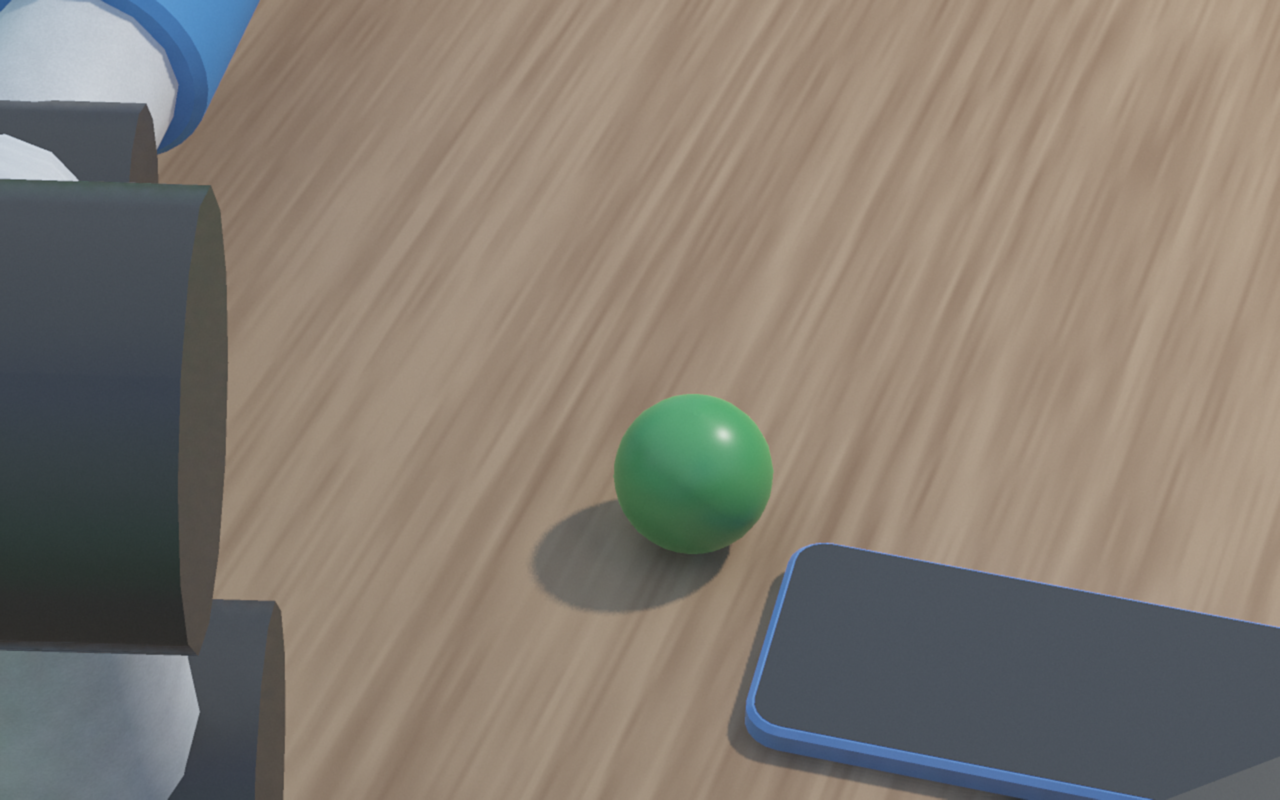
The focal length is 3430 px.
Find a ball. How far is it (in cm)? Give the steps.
Location: (693, 473)
Endpoints: (693, 394), (693, 553)
Apparent span = 553 - 394 = 159 px
True span: about 4.2 cm
Depth = focal length * true span / apparent span = 3430 * 4.2 / 159 = 90.6 cm
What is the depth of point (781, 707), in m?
0.873
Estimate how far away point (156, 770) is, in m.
0.633
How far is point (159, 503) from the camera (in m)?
0.500
